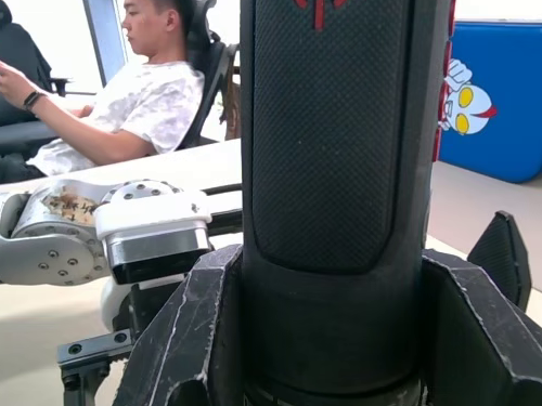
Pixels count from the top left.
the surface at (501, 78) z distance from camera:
505 mm
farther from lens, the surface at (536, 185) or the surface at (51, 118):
the surface at (51, 118)
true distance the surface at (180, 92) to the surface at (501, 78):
949 mm
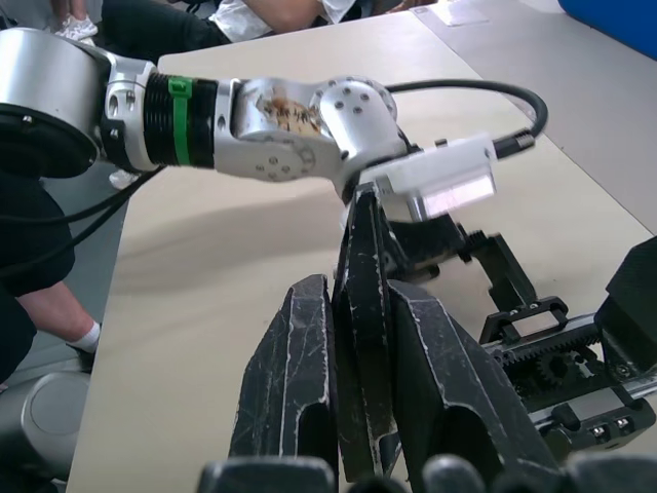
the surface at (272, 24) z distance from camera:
1108 mm
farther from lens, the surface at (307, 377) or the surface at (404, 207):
the surface at (404, 207)
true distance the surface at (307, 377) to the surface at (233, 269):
259 mm
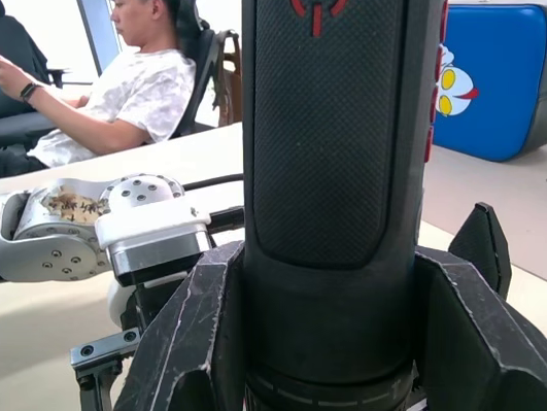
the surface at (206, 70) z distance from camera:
1331 mm
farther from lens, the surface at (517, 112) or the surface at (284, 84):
the surface at (517, 112)
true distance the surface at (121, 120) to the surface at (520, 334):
1240 mm
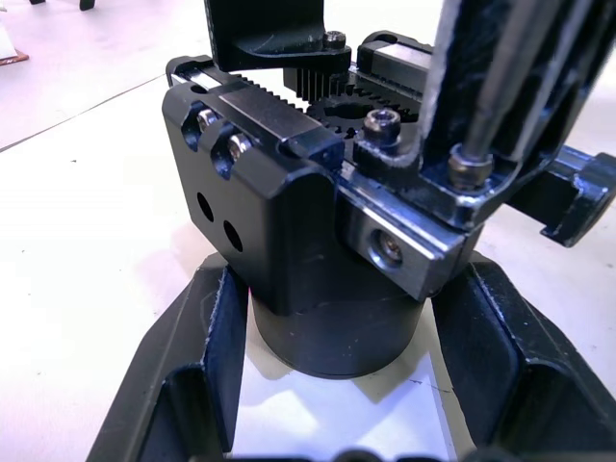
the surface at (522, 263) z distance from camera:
118 mm
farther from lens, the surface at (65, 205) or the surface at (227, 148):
the surface at (65, 205)
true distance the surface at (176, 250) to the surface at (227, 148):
69 mm
